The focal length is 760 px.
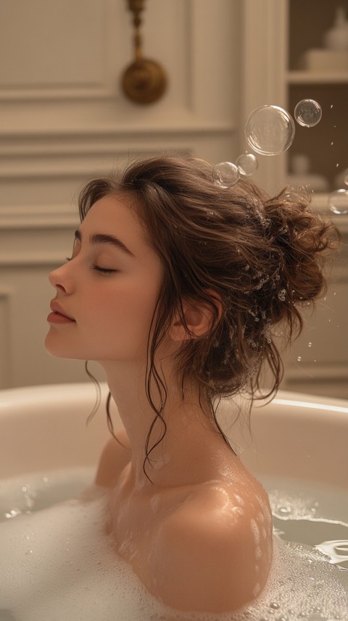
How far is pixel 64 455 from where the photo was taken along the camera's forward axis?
5.53 feet

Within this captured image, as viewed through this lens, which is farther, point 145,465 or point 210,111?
point 210,111

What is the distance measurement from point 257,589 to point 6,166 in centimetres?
194

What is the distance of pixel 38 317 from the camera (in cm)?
263

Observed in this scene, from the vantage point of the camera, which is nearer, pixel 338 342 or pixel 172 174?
pixel 172 174

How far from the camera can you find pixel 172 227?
3.41 feet

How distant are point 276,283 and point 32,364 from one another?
1.69 m

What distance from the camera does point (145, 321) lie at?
1.07 metres

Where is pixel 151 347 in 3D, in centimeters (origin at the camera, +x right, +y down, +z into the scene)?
(-3, 5, 106)

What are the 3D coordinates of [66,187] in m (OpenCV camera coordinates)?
(-0.37, -0.43, 2.61)

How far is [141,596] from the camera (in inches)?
40.4

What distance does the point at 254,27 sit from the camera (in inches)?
98.2

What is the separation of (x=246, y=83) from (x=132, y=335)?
1.68 meters

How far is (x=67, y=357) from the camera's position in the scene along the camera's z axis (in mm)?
1095

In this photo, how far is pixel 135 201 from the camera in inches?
43.0

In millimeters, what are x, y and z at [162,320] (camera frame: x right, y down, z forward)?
(-16, 14, 1053)

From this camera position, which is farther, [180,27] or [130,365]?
[180,27]

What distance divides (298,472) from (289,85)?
1657 millimetres

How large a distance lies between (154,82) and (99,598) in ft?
6.08

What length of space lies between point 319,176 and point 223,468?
73.6 inches

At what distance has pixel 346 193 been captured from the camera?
1222 mm
